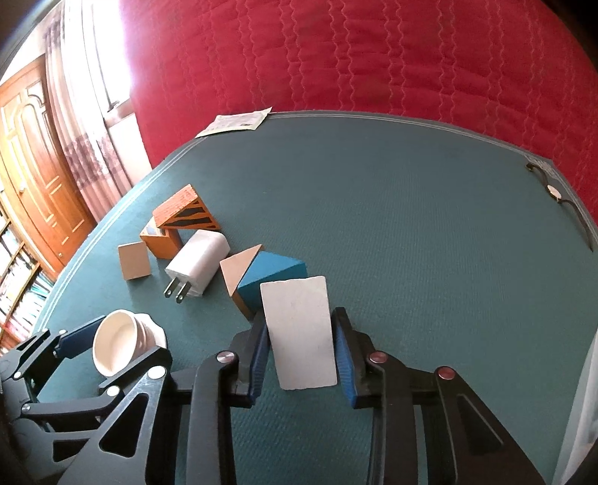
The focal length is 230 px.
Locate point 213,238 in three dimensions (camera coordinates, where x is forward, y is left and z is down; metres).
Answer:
(0.159, 0.062, -0.003)

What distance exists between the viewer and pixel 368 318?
0.414 feet

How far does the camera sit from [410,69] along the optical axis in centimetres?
30.2

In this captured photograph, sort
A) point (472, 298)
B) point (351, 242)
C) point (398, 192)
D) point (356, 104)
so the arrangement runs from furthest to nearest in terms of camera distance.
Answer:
point (356, 104) > point (398, 192) > point (351, 242) > point (472, 298)

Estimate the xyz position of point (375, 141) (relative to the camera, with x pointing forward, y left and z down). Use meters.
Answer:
(0.287, -0.104, -0.140)

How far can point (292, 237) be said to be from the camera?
0.593ft

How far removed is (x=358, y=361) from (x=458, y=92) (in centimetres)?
47.6

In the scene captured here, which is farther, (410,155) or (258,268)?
(410,155)

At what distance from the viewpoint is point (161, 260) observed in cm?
18.3

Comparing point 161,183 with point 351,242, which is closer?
point 351,242

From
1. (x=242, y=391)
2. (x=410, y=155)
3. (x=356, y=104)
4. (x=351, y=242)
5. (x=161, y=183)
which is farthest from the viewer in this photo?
(x=356, y=104)

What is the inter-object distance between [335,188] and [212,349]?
6.83 inches

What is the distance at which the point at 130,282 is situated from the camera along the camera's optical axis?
0.559ft

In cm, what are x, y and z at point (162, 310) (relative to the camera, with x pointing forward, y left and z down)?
(14.7, 10.2, 5.0)

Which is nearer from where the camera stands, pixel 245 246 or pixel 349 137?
pixel 245 246

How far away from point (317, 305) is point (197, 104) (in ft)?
2.075

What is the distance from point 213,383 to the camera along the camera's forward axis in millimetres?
60

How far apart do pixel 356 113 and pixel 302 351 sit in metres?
0.424

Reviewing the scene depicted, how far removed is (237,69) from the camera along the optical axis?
411 mm

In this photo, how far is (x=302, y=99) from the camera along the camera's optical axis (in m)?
0.423

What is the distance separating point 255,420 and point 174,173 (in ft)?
1.122

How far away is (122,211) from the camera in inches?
10.56

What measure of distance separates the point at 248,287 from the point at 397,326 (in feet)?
0.285
